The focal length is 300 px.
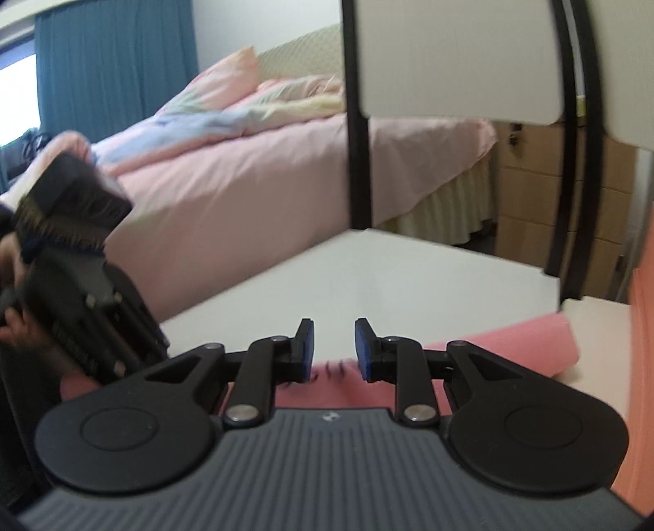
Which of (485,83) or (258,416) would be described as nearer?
(258,416)

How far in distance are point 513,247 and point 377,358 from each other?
0.89 m

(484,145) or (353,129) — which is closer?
(353,129)

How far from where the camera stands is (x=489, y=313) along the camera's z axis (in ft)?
0.93

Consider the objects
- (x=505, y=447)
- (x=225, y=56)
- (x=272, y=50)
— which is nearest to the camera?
(x=505, y=447)

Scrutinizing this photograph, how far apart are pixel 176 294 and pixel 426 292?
12.03 inches

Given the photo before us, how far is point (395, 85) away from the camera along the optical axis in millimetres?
390

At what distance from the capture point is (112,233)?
0.29 m

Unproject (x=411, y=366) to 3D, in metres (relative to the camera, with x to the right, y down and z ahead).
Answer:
(0.022, 0.031, 0.079)

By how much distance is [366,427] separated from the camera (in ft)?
0.17

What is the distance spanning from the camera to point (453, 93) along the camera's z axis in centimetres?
33.9

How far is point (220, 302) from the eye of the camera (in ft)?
1.19

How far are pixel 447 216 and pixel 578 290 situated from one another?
1.806 ft

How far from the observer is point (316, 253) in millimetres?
458

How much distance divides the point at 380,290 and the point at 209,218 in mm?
232

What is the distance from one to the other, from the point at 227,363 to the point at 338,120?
588 mm

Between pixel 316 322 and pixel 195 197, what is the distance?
0.711 ft

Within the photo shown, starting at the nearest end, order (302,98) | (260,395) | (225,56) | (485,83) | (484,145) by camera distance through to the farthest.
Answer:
(260,395) → (485,83) → (302,98) → (484,145) → (225,56)

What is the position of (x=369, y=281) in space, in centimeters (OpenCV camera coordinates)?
(4.5, 3.3, 37.0)

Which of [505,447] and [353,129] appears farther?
[353,129]

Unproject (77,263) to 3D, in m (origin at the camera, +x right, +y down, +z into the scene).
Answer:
(-0.196, 0.007, 0.172)

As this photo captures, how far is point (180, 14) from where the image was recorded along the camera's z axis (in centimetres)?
208.7

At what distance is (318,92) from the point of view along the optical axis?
0.75m
